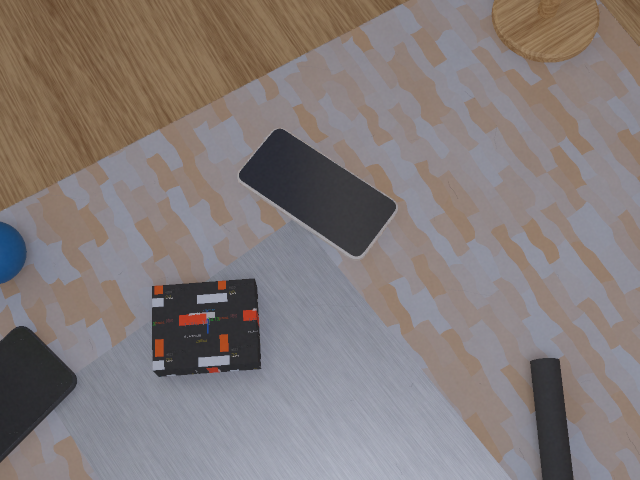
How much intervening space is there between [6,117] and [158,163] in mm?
912

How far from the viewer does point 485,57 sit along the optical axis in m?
0.837

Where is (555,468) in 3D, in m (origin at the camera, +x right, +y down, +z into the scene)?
(0.189, 0.183, 0.675)

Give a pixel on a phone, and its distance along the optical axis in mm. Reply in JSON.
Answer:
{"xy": [318, 193], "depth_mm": 779}

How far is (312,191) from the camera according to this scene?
2.560 ft

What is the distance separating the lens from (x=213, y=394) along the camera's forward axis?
28.52 inches

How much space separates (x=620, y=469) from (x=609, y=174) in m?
0.269

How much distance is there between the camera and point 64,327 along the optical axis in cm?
74.7

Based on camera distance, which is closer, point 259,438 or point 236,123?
point 259,438

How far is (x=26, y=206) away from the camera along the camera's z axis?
788 mm

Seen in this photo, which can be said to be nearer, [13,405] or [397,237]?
[13,405]

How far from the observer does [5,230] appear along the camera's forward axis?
73.0cm

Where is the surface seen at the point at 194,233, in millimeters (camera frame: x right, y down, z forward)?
(-116, -6, 776)

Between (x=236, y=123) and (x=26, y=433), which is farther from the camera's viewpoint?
(x=236, y=123)

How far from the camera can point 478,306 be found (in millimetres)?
748

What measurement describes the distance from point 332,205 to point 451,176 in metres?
0.117

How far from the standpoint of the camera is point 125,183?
2.607ft

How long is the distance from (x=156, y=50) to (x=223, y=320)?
1040 millimetres
